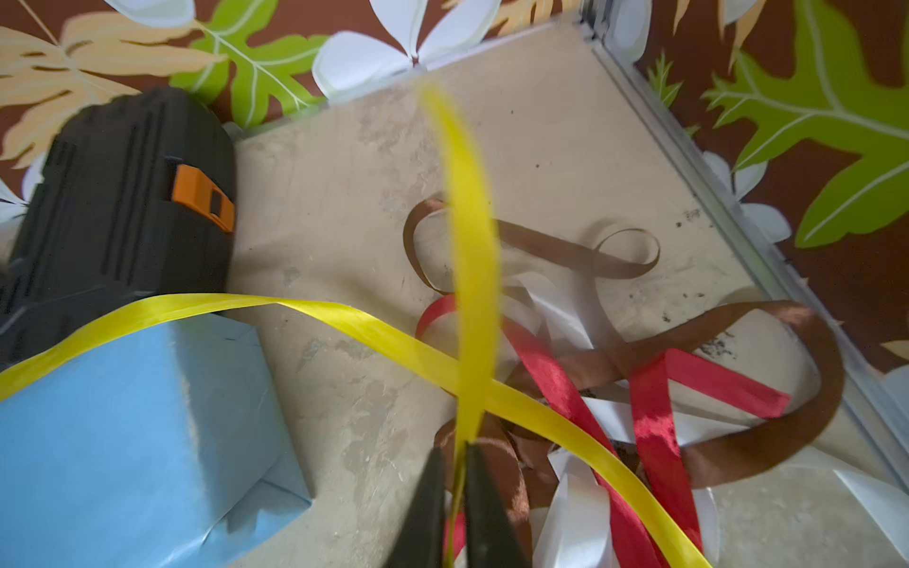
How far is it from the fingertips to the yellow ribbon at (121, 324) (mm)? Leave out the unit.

225

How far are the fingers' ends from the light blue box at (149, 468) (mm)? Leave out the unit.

171

